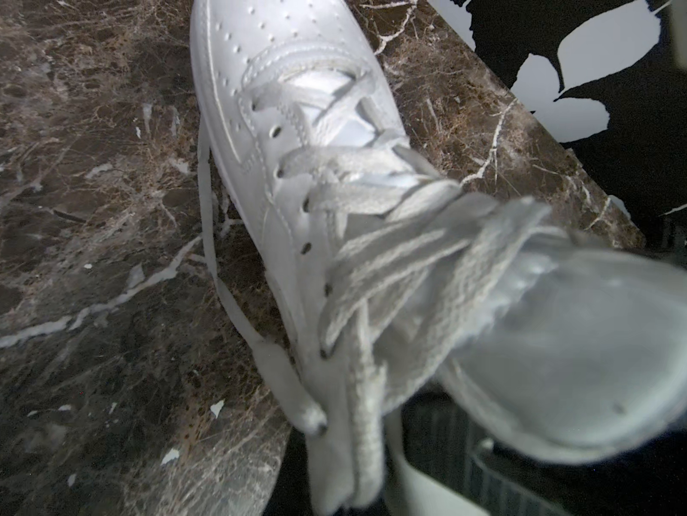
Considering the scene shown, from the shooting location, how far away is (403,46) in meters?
0.327

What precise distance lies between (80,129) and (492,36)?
492 mm

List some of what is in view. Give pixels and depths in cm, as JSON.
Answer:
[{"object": "raised tongue", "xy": [583, 357], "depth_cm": 5.3}]

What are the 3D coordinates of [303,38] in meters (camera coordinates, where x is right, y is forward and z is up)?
(-0.016, 0.109, 0.080)

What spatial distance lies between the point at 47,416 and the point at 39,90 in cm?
18.2

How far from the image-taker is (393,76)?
304 mm

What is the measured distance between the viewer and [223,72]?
0.347 feet

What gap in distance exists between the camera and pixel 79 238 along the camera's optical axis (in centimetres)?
15.1

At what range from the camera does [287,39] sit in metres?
0.108

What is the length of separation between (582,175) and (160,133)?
0.464m

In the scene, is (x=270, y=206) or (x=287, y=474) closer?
(x=287, y=474)

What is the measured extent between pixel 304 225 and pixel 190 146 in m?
0.159

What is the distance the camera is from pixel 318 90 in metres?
0.101

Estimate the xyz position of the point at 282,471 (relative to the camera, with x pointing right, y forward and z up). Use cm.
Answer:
(-1.5, 6.8, -4.7)

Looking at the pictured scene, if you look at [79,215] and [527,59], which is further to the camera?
[527,59]

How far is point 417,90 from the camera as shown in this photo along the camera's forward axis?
312 mm

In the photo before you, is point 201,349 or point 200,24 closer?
point 200,24

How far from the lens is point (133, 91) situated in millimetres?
188
